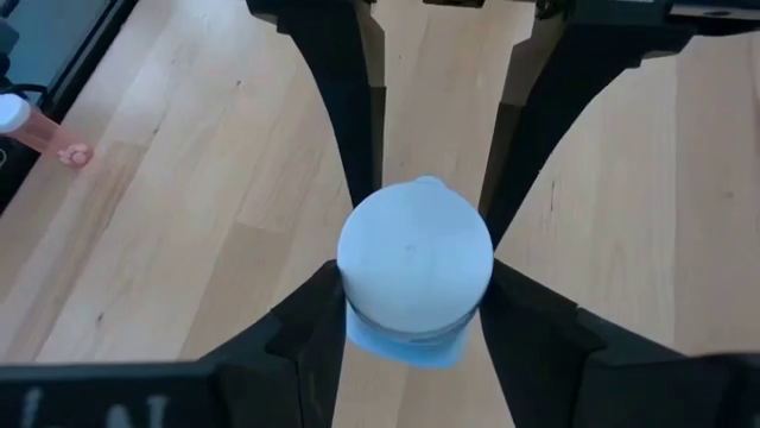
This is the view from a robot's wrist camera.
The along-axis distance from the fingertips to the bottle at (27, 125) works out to 16.3 centimetres.
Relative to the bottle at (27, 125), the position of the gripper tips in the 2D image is lower.
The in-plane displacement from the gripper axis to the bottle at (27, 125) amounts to 24.7 centimetres to the left and 2.1 centimetres up.
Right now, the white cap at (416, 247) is 1.9 centimetres from the gripper tips.
